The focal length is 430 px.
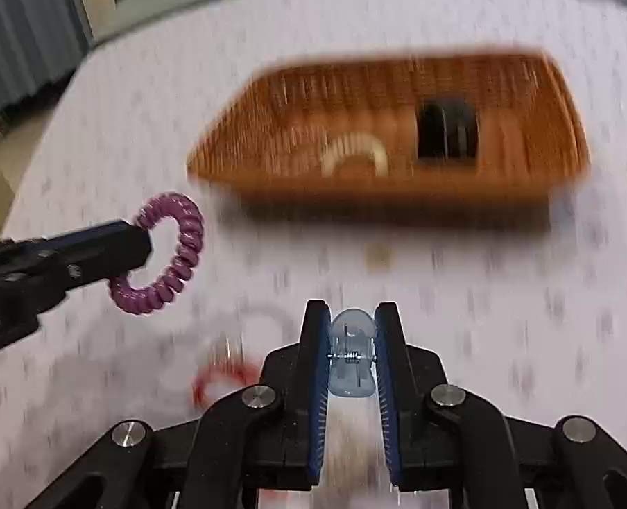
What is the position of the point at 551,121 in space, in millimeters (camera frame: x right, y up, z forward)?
(175, 95, 268)

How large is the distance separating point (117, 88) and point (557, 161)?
0.665 metres

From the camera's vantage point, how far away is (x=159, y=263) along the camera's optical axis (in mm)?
322

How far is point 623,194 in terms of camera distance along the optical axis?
261mm

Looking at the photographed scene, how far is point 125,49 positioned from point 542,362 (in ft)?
3.156

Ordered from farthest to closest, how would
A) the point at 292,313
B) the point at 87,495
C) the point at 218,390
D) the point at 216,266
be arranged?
the point at 216,266 → the point at 292,313 → the point at 218,390 → the point at 87,495

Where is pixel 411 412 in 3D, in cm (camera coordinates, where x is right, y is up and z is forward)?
(1.9, -3.2, 7.9)

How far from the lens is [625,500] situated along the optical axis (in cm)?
4.9

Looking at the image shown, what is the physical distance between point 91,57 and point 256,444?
1.075m

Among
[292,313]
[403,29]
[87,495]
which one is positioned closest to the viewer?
[87,495]

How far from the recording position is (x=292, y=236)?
1.046ft

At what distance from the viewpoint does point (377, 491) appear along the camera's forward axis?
0.599 feet

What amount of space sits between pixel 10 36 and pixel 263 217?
7.611 feet

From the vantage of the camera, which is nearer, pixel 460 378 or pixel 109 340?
pixel 460 378

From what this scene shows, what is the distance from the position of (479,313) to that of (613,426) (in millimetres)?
105

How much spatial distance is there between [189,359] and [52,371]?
116mm

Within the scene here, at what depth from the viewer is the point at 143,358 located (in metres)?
0.263

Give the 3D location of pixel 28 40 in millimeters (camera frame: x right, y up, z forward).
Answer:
(-1559, 1066, 1688)

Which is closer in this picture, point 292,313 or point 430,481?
point 430,481

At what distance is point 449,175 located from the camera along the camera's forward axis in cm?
23.8

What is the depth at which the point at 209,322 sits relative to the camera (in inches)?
10.84

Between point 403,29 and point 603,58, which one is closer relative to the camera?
point 603,58

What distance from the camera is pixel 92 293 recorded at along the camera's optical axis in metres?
0.311
